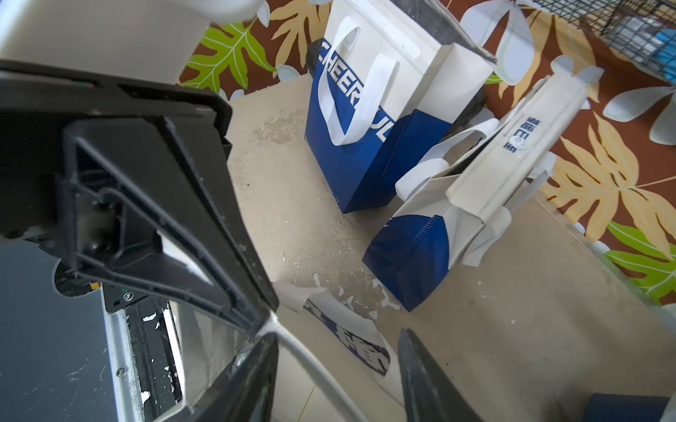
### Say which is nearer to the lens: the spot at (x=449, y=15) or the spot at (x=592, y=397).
the spot at (x=449, y=15)

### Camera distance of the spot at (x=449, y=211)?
around 243 mm

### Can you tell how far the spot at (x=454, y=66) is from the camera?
around 277 mm

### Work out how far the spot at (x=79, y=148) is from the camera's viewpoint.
around 69 mm

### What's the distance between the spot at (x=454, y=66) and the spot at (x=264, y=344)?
around 323 mm

